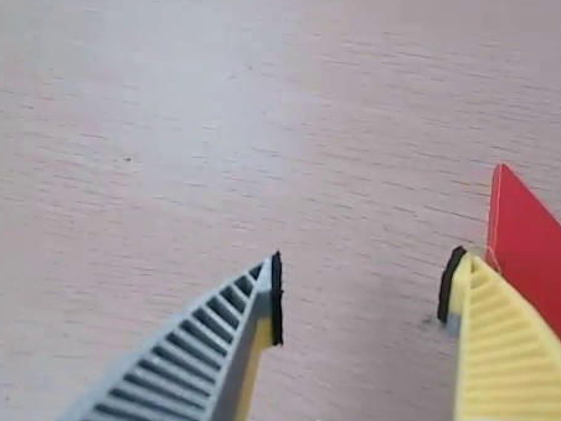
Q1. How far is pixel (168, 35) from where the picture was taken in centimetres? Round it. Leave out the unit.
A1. 20

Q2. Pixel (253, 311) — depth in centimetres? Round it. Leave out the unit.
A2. 11

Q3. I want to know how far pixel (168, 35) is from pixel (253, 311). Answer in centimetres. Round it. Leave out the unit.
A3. 13

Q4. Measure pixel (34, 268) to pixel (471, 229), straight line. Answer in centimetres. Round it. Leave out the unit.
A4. 13

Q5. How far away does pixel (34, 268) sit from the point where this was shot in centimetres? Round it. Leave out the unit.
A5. 18

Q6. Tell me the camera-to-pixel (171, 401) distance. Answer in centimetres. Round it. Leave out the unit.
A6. 9

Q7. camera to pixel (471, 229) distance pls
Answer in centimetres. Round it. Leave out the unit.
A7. 17

